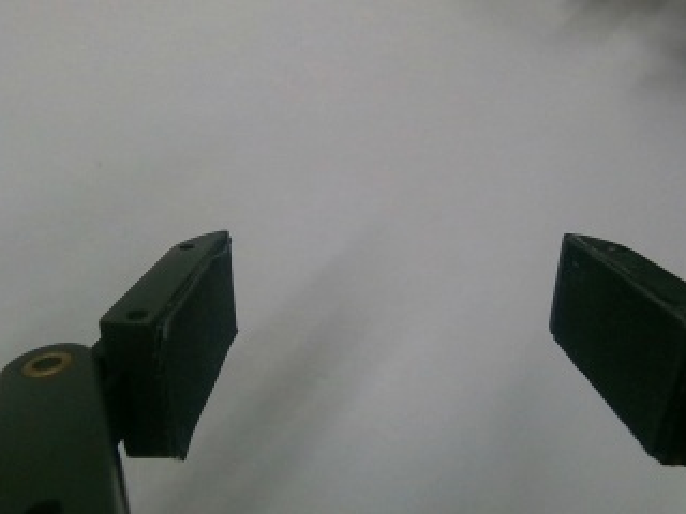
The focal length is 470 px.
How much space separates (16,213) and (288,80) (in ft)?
0.411

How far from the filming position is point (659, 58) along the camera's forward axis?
29.6 cm

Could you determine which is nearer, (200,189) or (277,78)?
(200,189)

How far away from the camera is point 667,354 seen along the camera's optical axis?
0.230 ft

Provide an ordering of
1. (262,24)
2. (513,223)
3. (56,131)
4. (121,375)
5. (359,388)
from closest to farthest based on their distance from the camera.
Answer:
(121,375) → (359,388) → (56,131) → (513,223) → (262,24)

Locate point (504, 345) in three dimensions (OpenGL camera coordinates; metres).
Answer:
(0.061, -0.034, -0.175)

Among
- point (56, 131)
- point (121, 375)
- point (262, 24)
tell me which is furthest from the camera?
point (262, 24)

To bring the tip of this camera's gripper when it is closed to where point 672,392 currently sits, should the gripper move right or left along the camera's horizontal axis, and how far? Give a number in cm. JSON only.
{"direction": "right", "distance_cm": 3.9}

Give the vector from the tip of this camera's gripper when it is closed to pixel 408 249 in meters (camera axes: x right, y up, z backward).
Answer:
(0.015, 0.005, -0.076)

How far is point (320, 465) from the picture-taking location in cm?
14.3

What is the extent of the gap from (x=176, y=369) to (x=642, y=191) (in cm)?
24.3

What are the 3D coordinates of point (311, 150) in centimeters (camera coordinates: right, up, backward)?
(-1.3, 4.6, -20.2)

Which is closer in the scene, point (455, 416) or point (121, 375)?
point (121, 375)

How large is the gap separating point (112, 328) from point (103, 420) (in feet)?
0.050

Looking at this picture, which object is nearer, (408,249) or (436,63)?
(408,249)

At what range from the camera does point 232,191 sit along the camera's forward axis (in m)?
0.184

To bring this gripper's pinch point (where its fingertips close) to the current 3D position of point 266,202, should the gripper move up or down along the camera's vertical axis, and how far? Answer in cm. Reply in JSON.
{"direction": "up", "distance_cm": 2.4}

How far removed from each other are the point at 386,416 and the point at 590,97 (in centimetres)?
22.0

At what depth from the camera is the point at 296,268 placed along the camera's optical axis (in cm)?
17.3

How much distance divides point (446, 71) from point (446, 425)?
18.2 centimetres

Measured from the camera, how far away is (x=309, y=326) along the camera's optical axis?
0.164 meters

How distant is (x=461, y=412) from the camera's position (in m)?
0.160

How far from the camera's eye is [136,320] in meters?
0.072

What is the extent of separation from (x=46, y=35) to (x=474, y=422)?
0.238 metres

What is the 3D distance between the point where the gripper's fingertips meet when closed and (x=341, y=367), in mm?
60

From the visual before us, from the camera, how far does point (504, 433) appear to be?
0.159 m

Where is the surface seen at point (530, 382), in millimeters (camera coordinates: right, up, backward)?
(69, -46, -170)
